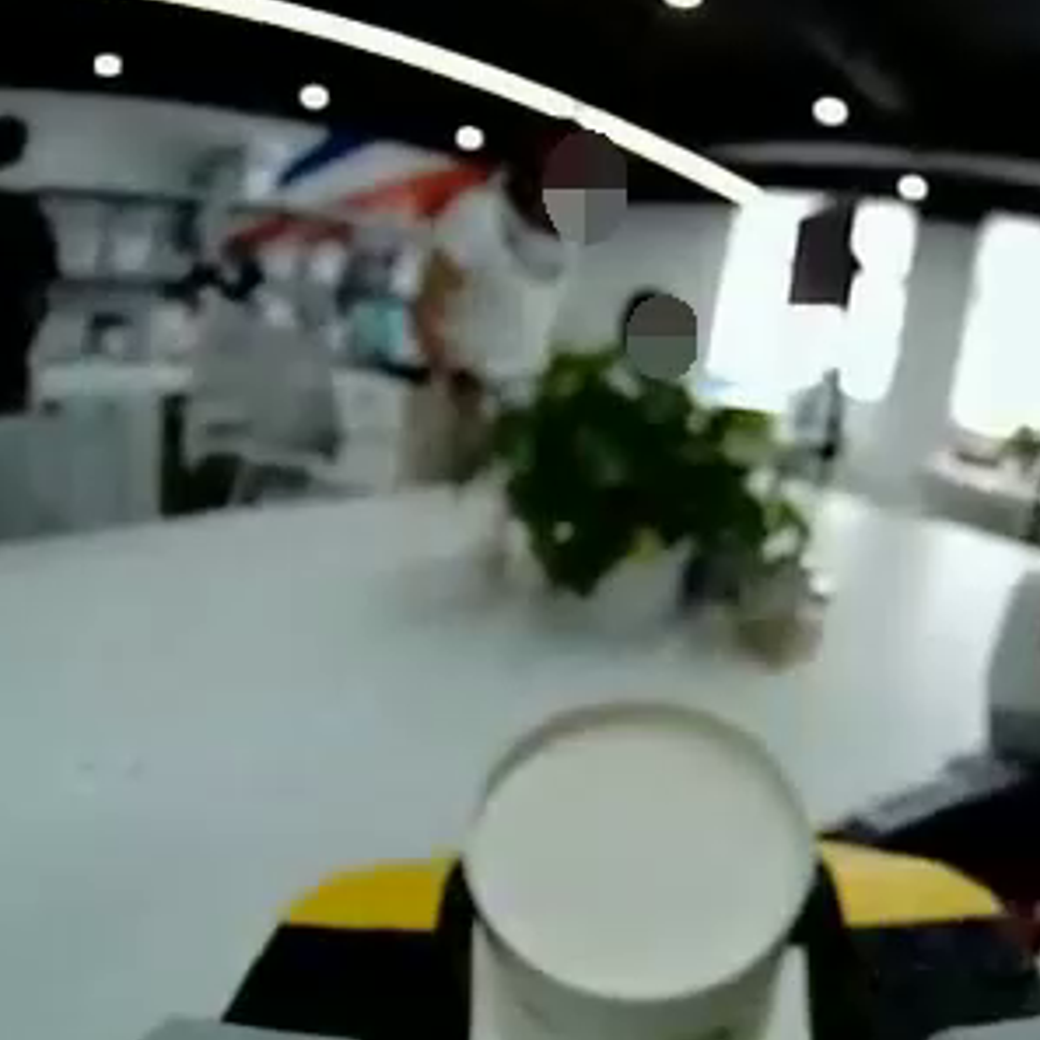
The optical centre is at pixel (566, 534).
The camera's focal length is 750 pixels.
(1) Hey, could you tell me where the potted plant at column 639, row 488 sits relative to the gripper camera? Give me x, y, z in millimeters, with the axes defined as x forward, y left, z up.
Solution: [770, -19, 55]
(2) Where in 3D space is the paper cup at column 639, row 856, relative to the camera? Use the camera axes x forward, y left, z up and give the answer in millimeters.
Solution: [102, -3, -46]
